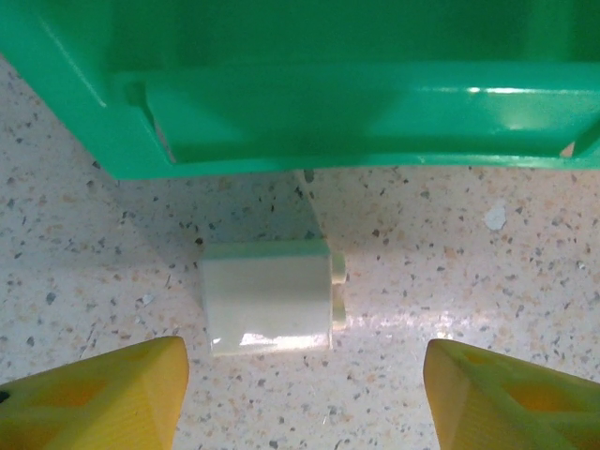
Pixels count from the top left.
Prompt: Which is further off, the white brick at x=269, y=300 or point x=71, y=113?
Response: the white brick at x=269, y=300

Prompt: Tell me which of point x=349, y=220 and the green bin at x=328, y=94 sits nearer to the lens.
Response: the green bin at x=328, y=94

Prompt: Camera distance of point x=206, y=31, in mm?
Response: 99 mm

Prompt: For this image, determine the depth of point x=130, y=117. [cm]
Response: 6.3 cm

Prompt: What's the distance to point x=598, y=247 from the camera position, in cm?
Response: 12.4 cm

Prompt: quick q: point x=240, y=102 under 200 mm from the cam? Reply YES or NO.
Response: YES

